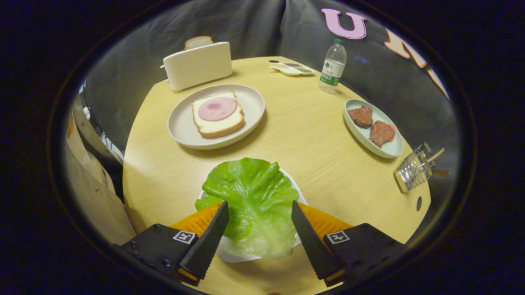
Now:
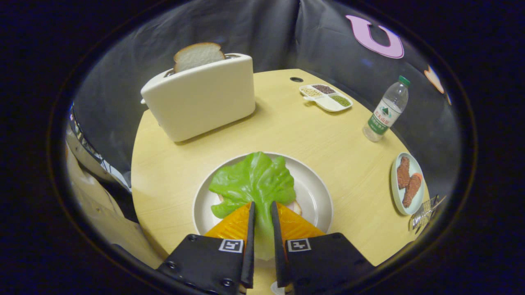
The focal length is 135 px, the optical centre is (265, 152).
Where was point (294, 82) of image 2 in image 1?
[271, 63]
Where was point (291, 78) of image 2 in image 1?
[270, 61]
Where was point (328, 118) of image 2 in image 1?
[287, 78]
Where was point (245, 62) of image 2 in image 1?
[224, 45]
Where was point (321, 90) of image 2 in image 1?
[289, 65]
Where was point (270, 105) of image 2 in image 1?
[244, 73]
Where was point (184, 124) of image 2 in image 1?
[185, 79]
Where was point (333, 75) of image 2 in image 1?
[308, 59]
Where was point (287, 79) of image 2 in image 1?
[266, 61]
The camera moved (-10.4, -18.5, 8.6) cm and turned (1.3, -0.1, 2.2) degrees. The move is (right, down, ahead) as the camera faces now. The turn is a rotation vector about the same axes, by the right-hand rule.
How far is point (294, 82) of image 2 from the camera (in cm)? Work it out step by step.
Same point in image 1: (271, 63)
Lens distortion: too large to triangulate
Depth ≈ 44.6 cm
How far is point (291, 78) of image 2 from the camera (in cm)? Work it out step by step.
Same point in image 1: (270, 61)
Lens distortion: too large to triangulate
Depth ≈ 47.0 cm
